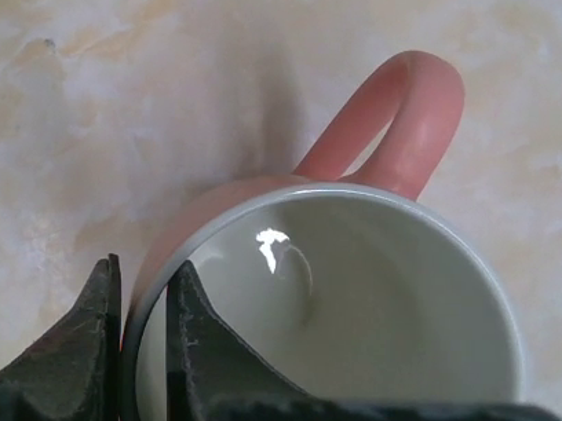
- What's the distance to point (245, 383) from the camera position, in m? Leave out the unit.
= 0.078
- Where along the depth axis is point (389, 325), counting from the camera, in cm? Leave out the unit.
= 15.8
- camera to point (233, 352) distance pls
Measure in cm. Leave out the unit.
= 8.9
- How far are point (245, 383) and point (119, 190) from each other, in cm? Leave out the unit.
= 14.8
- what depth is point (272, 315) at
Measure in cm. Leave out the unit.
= 18.5
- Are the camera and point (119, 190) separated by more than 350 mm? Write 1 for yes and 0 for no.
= 0
